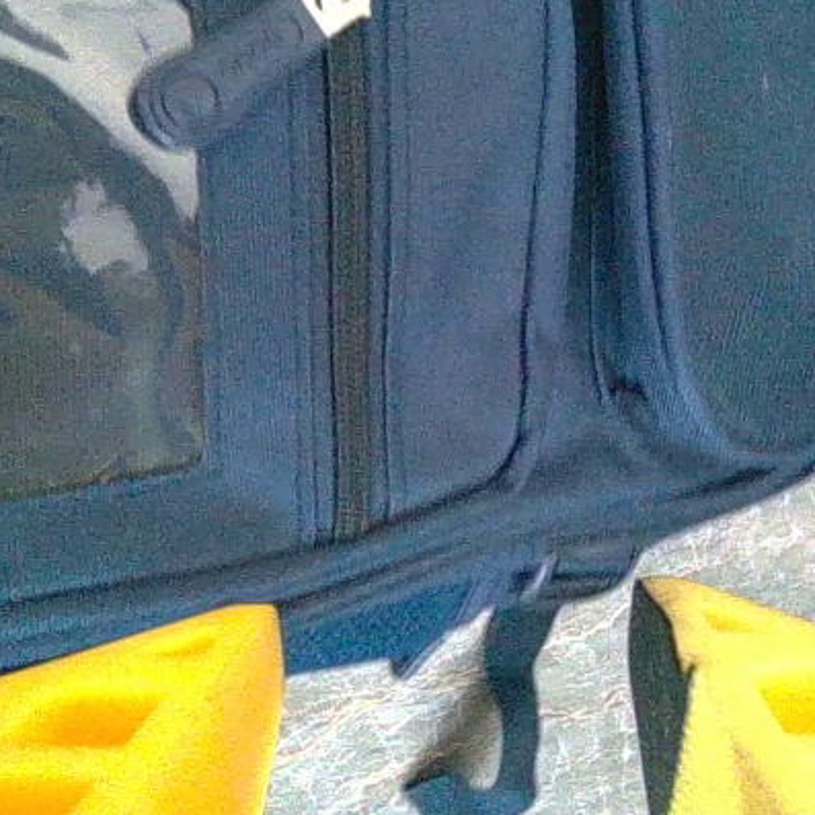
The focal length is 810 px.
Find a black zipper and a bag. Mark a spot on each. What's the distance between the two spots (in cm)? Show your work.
Black zipper: pixel (345, 54), depth ≈ 14.8 cm
Bag: pixel (352, 228), depth ≈ 15.1 cm
Difference in the image plane ≈ 3.2 cm
Depth difference = 15.1 − 14.8 = 0.3 cm
Total distance = √(difference in the image plane² + depth difference²) = √(3.2² + 0.3²) = 3.2 cm
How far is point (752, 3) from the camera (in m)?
0.182
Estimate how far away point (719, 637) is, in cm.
7.6
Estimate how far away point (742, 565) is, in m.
0.325
